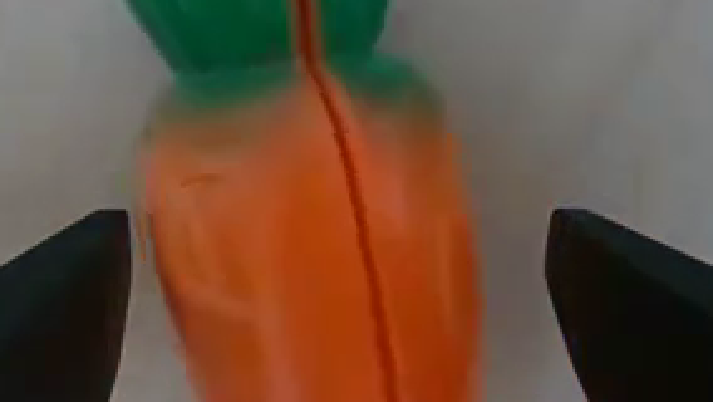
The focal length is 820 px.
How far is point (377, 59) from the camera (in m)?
0.103
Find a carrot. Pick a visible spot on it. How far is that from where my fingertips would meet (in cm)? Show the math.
Where the fingertips would meet: at (348, 253), depth ≈ 11.0 cm
Carrot: at (317, 290), depth ≈ 9.0 cm
Ahead = object depth - fingertip depth = 9.0 - 11.0 = -2.0 cm
Right of the fingertips ≈ -0.5 cm
Down from the fingertips ≈ 0.1 cm
Distance = sqrt(ahead^2 + right^2 + down^2) = sqrt((-2.0)^2 + (-0.5)^2 + 0.1^2) = 2.1 cm
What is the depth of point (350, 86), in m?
0.096
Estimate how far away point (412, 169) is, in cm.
9.3
